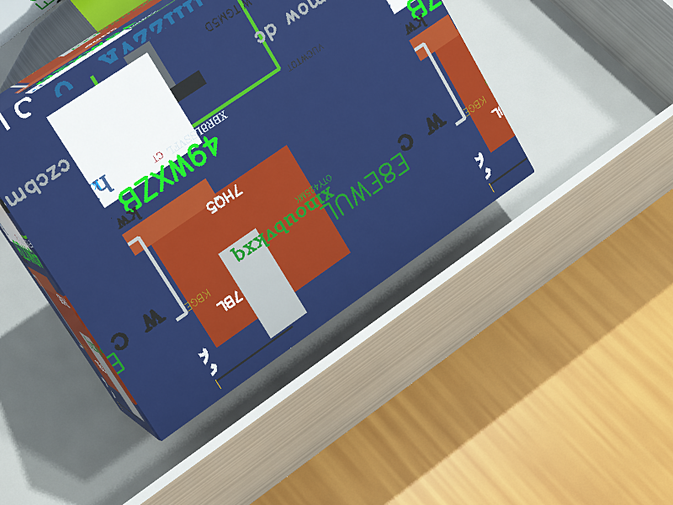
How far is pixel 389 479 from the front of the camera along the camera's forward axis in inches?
28.45

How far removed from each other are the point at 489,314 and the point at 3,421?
9.19 inches

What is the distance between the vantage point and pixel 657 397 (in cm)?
73.3

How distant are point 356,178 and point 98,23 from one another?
16.0cm

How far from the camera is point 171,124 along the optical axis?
0.669m

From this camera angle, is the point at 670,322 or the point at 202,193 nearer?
the point at 202,193

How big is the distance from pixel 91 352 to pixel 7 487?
0.083 metres

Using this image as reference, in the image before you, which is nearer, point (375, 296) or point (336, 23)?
point (336, 23)

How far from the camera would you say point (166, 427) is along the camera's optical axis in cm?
68.1

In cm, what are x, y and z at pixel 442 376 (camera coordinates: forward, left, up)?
(74.6, -5.0, -5.8)

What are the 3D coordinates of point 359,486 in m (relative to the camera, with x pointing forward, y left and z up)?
(0.722, -0.010, -0.106)

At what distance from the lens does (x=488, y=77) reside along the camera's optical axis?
32.46 inches

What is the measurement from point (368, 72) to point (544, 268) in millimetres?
132

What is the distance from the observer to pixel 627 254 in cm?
77.1

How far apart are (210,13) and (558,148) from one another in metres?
0.215

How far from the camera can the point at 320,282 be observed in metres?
0.701

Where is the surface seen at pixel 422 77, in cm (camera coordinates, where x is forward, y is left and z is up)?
(70.9, -3.8, 7.8)

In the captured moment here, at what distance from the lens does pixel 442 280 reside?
0.686m

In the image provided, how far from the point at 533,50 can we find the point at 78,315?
0.984 ft

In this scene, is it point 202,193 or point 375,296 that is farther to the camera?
point 375,296

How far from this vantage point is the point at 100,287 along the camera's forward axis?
2.180 ft
